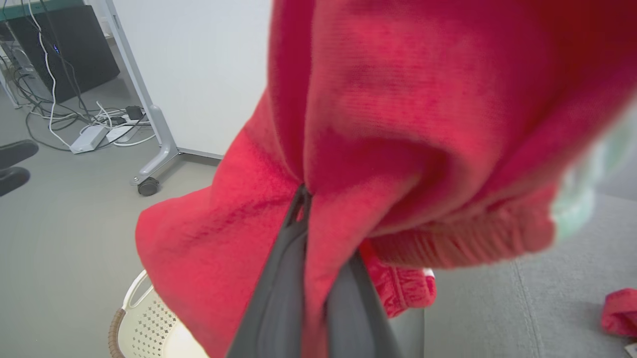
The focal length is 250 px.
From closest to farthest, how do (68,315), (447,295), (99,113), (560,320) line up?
(560,320)
(447,295)
(68,315)
(99,113)

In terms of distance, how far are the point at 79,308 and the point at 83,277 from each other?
0.085m

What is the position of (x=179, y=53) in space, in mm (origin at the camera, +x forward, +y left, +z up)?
(638, 363, 329)

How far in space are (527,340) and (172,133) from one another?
986 mm

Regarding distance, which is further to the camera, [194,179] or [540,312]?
[194,179]

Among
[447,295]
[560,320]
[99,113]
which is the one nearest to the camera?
[560,320]

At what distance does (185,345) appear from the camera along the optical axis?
46.9 centimetres

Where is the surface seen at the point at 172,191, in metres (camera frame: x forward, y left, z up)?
(0.819, 0.486, -0.047)

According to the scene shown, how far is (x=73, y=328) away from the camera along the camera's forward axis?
49.7cm

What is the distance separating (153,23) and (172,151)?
418 mm

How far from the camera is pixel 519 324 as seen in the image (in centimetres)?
22.1

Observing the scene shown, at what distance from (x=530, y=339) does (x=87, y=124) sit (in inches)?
65.60

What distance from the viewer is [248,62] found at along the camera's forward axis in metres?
0.603

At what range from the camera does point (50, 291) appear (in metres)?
0.554

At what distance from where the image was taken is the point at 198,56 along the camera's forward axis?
62.9 cm

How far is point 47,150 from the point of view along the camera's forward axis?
39.40 inches

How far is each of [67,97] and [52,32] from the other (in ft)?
1.136

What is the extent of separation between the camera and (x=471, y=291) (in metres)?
0.290

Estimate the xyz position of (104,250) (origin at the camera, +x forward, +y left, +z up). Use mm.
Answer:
(643, 576, -201)

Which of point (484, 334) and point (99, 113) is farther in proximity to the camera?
point (99, 113)

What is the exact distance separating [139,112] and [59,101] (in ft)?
2.046

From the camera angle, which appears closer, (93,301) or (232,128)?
(93,301)

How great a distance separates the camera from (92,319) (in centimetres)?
51.2
